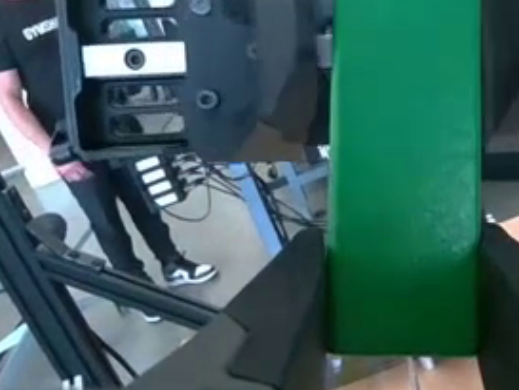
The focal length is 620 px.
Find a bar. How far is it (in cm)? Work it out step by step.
Pixel: (402, 115)
Edges: (331, 126), (482, 129)
Span in pixels = √((482 − 331)² + (129 − 126)²) = 151 px
Physical span ≈ 2.3 cm
Distance = focal length × physical span / span in pixels = 620 × 2.3 / 151 = 9.4 cm
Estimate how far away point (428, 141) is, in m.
0.094
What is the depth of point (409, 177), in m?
0.094
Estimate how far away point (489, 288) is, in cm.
8.7
